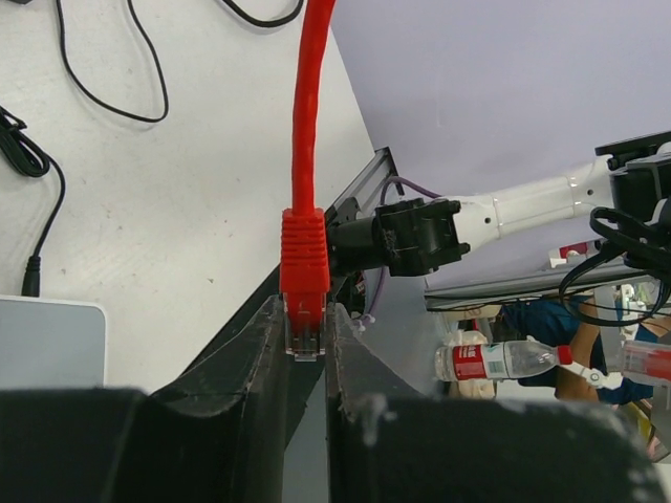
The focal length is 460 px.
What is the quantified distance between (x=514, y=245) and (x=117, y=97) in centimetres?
70.1

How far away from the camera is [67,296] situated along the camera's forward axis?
26.2 cm

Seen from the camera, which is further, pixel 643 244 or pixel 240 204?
pixel 240 204

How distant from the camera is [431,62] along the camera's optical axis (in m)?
0.708

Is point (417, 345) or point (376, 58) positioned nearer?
point (376, 58)

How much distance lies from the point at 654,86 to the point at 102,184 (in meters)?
0.706

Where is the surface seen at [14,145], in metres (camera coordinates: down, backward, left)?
(-0.057, -0.235, 0.171)

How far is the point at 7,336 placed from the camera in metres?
0.210

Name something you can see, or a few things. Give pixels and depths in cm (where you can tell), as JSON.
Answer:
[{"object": "red cable", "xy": [306, 105]}, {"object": "plug", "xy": [305, 262], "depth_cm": 12.1}]

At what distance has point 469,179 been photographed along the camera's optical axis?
0.779m

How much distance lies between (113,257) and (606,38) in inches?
26.64

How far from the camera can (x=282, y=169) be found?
0.497 metres

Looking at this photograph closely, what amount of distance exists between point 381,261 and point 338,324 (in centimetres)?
41.0

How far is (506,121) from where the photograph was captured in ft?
2.345

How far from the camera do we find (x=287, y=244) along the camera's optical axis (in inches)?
4.78

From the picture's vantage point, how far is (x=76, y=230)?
274 mm

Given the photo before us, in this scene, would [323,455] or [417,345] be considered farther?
[417,345]

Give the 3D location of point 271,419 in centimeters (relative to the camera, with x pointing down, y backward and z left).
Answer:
(2.8, -7.6, 1.1)
